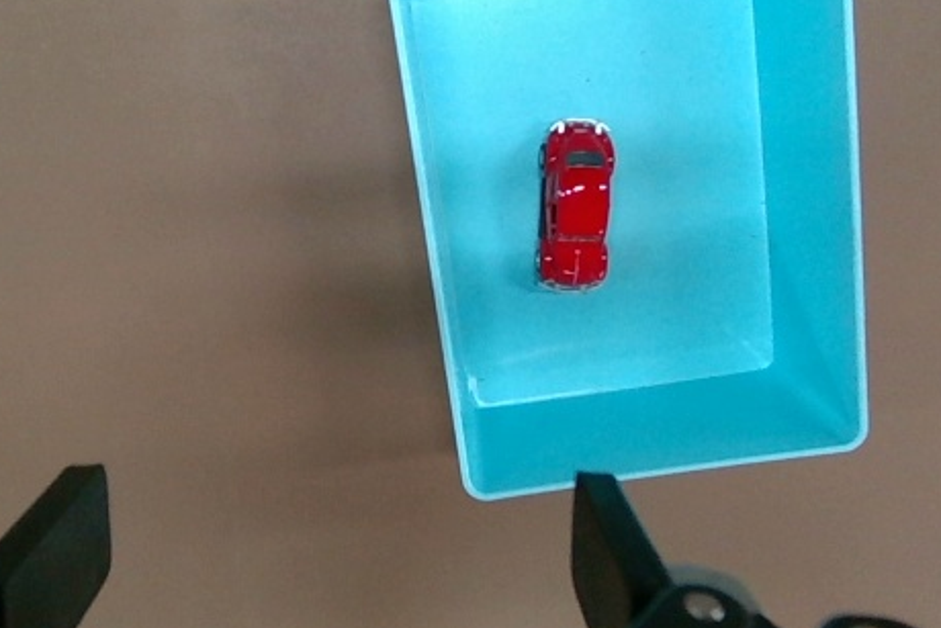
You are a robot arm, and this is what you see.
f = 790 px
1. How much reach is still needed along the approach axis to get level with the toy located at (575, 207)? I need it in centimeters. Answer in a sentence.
Looking down the gripper's axis, the fingertips are behind the toy located at (575, 207) by 33.9cm.
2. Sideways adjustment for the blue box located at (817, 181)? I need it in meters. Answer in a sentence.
Lining my fingers up with the blue box located at (817, 181) takes a sideways move of 0.261m to the right.
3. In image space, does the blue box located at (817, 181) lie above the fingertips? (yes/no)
Yes.
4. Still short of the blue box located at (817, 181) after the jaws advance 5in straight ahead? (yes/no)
Yes.
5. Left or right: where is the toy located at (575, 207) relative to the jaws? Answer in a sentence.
To reach the toy located at (575, 207), the hand has to go right.
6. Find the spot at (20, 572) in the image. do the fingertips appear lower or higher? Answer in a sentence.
The fingertips are higher in the image.
